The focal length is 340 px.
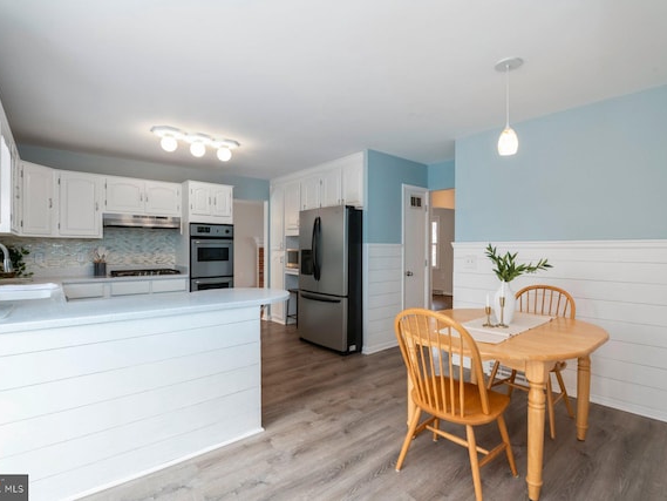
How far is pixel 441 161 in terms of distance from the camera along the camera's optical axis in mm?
4720

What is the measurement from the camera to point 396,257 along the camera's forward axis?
14.8ft

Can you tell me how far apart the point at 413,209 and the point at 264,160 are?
6.96 feet

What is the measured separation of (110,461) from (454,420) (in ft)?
5.89

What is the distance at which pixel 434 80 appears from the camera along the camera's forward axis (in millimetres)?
2453

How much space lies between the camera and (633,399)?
2.72m

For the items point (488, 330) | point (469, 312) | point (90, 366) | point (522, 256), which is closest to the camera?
point (90, 366)

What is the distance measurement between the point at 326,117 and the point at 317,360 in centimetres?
255

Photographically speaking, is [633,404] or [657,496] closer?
[657,496]

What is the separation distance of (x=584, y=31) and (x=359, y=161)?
2.59m

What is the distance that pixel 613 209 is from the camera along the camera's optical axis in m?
2.82

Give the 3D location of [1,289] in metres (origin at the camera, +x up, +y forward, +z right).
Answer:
(-0.30, 2.54, -2.54)

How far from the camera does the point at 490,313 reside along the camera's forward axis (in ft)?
7.86

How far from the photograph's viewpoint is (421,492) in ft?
5.91

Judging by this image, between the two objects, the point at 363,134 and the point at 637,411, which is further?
the point at 363,134

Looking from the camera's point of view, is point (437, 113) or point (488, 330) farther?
point (437, 113)

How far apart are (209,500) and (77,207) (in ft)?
12.2

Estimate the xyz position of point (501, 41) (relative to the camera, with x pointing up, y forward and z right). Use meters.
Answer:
(1.20, 2.00, 0.96)

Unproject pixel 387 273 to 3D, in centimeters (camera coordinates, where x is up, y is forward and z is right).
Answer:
(-30, 441, 68)

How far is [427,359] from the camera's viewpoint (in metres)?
4.04

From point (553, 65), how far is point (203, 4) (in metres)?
2.15

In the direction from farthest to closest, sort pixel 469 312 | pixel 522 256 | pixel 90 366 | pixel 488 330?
pixel 522 256 > pixel 469 312 > pixel 488 330 > pixel 90 366

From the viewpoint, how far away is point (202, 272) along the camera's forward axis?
459 cm
